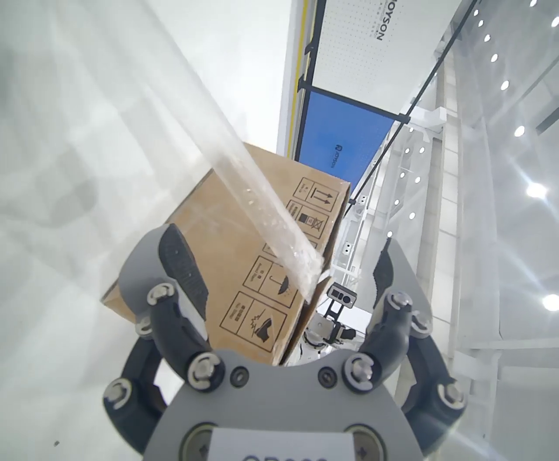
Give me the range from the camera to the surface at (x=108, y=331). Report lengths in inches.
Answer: Looks like 7.5 in.
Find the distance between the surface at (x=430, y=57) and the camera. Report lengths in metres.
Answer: Estimated at 1.545 m.
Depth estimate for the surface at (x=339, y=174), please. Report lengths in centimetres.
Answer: Looks like 292.9 cm.
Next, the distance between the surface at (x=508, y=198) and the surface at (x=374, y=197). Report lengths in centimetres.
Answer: Roughly 313.0 cm.
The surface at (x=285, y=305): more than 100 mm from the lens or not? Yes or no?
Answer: yes
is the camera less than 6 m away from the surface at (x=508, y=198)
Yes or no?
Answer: yes
